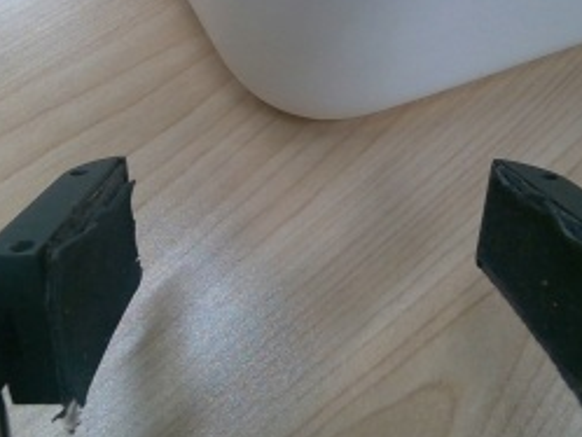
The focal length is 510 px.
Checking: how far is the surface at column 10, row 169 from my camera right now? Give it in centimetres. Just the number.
13.5
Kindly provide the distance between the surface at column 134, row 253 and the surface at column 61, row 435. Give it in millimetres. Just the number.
42
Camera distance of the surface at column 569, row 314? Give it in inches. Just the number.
3.2
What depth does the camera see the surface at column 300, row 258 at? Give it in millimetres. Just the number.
132
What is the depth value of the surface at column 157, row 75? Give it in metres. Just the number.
0.153
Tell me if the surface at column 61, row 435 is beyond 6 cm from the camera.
Yes
